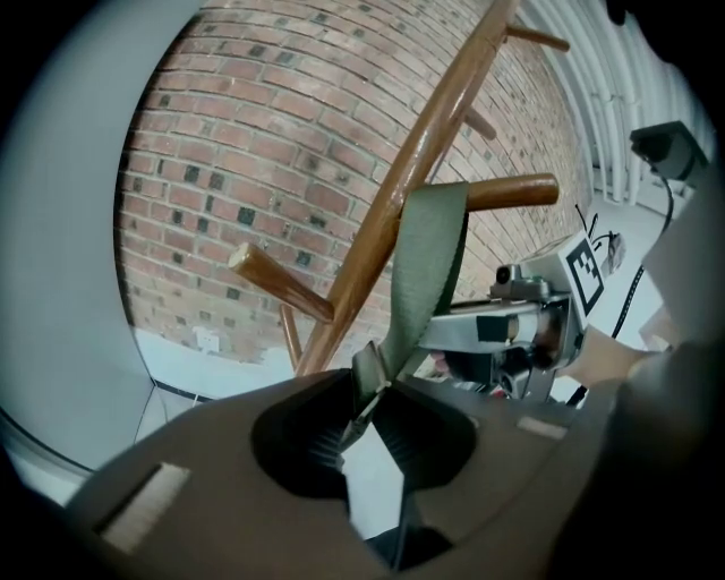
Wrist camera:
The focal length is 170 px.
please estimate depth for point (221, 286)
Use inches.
About 16.6 in.

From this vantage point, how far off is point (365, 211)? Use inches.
I'd estimate 17.0 in.

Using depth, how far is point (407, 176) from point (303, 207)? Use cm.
About 35.6 cm, straight-line.

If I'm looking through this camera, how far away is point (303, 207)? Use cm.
Roughly 38.9 cm from the viewpoint.

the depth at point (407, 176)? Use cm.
Looks like 10.3 cm.

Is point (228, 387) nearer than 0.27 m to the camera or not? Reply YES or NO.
NO

